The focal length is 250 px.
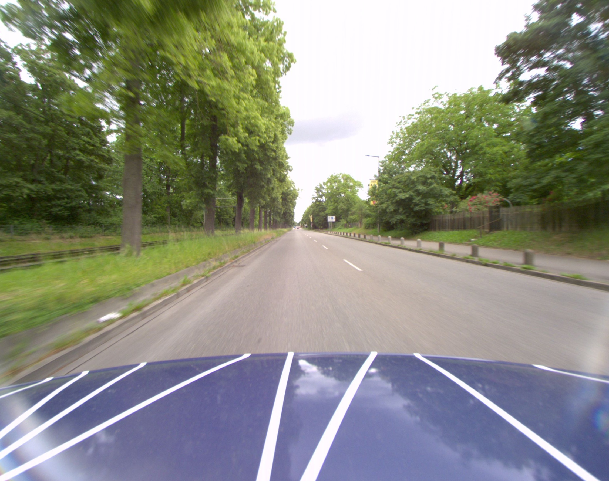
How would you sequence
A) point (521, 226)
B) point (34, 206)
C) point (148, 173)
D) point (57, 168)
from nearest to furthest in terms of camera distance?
point (521, 226), point (34, 206), point (57, 168), point (148, 173)

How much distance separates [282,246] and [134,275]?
15.6 metres

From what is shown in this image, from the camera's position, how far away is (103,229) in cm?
2239

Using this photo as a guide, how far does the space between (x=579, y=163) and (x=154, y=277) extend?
16.3m

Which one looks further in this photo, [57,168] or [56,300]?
[57,168]

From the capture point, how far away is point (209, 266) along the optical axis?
9.02m

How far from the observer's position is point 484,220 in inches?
703

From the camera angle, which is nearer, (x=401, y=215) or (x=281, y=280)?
(x=281, y=280)

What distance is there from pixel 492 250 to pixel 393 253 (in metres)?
5.09

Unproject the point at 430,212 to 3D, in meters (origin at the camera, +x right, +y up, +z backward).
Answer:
(11.99, 2.76, -24.26)

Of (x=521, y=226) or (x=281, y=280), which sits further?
(x=521, y=226)

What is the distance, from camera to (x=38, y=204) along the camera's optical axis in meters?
17.2

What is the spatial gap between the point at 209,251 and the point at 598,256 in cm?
1523

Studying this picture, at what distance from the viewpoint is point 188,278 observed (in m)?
7.16

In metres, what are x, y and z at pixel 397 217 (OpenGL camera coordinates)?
(8.96, 2.31, -24.42)

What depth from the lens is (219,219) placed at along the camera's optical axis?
62.1 m

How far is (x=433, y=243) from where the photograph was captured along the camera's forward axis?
20257 mm

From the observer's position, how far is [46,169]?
57.0 feet

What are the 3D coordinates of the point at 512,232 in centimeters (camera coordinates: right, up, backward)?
(1235, 53, -1536)

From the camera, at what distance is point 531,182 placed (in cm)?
1189

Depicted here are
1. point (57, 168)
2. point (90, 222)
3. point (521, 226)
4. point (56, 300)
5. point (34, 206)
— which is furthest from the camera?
point (90, 222)

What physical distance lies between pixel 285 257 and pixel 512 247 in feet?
39.4

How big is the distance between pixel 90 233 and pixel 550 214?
109ft
